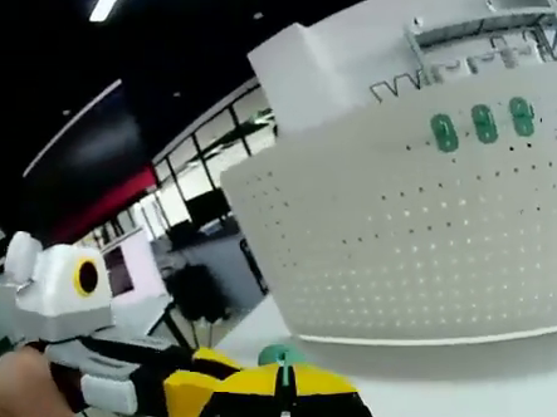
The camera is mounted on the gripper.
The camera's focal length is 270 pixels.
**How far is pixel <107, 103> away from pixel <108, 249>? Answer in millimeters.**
492 millimeters.

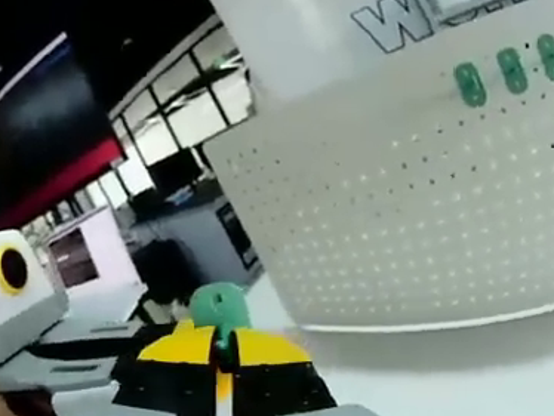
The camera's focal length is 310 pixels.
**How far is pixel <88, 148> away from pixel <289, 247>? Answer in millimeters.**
476 millimeters.

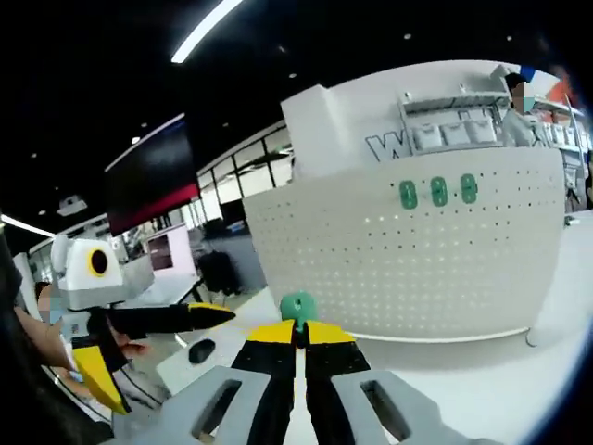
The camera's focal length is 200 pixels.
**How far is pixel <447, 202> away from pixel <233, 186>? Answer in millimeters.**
5043 millimeters.

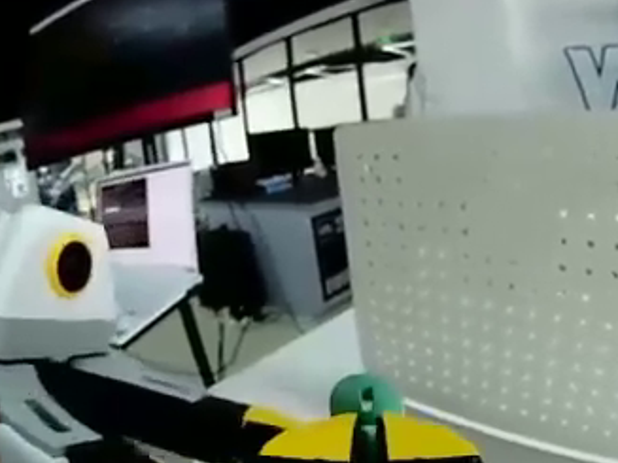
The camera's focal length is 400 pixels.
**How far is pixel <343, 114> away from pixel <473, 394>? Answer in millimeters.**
4083 millimeters.

